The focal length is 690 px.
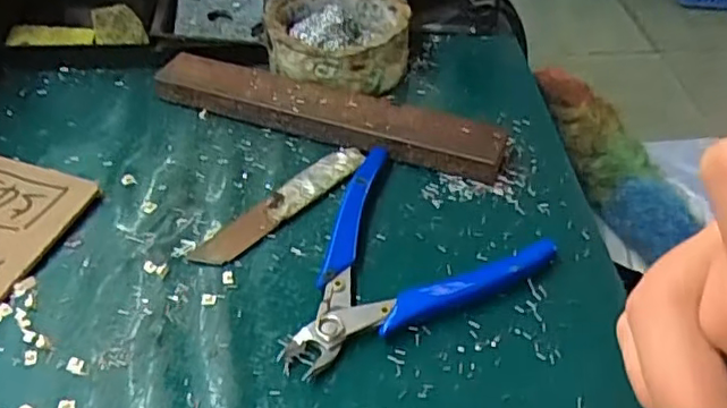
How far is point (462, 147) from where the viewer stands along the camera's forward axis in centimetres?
34.2

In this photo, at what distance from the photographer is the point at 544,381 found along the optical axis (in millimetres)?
265

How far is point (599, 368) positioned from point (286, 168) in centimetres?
18.1

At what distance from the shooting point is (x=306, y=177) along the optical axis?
1.142 ft

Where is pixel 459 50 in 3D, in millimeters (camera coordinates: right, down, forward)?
(63, -100, 450)

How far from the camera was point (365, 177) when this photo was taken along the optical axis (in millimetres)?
338

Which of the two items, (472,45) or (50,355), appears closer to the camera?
(50,355)

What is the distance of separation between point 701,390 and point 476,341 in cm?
12.4

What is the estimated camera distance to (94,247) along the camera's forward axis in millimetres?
319

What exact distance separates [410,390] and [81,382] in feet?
0.41

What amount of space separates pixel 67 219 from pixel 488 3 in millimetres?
285

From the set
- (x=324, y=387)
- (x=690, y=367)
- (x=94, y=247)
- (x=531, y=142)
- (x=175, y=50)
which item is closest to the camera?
(x=690, y=367)

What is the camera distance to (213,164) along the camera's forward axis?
1.183 feet

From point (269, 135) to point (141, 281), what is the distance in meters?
0.12

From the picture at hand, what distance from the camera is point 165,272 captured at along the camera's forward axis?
0.31 metres

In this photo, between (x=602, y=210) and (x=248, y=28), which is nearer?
(x=248, y=28)

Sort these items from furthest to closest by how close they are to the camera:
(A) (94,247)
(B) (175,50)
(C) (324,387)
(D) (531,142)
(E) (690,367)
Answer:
(B) (175,50), (D) (531,142), (A) (94,247), (C) (324,387), (E) (690,367)

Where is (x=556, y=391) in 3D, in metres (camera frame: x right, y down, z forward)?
(0.073, 0.071, 0.261)

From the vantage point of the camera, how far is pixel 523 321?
0.28 metres

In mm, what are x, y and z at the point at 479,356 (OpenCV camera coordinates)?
(46, 60, 273)

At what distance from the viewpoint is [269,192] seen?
0.34m

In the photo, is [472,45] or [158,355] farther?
[472,45]

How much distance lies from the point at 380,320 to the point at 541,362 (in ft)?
0.21
